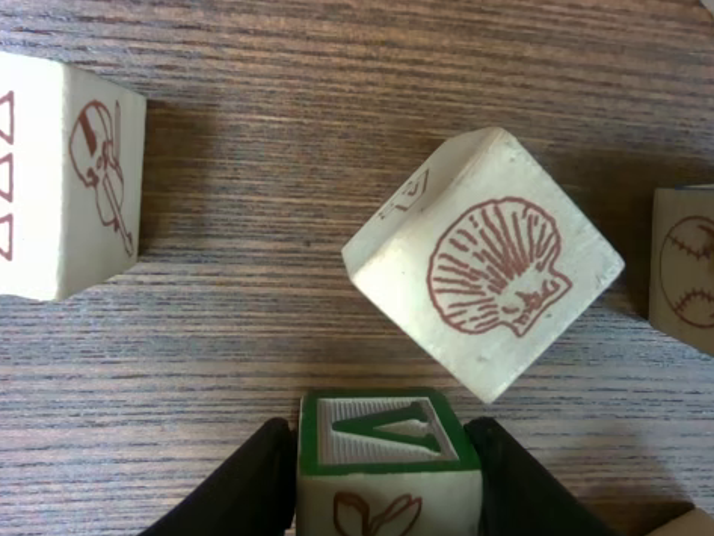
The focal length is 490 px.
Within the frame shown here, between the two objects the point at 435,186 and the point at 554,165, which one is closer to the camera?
the point at 435,186

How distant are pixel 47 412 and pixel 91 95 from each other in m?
0.068

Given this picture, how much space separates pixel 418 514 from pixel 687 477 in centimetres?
8.5

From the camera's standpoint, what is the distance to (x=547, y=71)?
95 mm

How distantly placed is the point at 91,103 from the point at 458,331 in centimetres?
6.0

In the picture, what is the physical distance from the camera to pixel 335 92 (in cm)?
9.3

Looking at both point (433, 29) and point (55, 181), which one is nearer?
point (55, 181)

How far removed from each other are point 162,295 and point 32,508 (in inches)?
2.13

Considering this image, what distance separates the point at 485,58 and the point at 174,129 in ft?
0.198

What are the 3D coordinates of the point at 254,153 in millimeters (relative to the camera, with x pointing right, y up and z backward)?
(-19, 22, -95)

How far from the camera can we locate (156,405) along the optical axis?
0.103 meters

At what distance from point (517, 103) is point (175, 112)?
0.213 feet

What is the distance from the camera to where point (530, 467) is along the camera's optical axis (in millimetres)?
69

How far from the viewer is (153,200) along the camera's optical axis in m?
0.094

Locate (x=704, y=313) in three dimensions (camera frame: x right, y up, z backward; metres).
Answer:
(0.063, -0.008, -0.085)

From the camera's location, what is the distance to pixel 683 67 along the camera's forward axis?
0.313 feet

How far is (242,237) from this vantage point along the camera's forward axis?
98 millimetres

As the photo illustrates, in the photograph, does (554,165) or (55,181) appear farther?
(554,165)

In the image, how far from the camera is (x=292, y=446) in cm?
9.5

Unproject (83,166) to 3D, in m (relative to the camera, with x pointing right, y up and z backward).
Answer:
(-0.037, 0.014, -0.069)

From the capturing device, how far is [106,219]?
0.256ft
